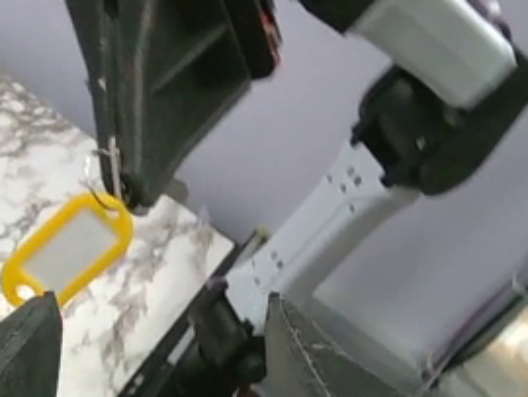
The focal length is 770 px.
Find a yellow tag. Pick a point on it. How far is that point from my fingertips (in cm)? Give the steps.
Where the fingertips would meet: pixel (162, 317), depth: about 14.9 cm
Yellow tag: pixel (87, 235), depth: about 22.7 cm
Ahead = object depth - fingertip depth = 22.7 - 14.9 = 7.8 cm
Right of the fingertips: about -2.6 cm
Down from the fingertips: about -1.4 cm
Straight-line distance = sqrt(ahead^2 + right^2 + down^2) = sqrt(7.8^2 + (-2.6)^2 + (-1.4)^2) = 8.3 cm
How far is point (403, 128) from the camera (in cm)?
58.3
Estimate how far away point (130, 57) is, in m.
0.23
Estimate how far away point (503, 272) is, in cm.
94.4
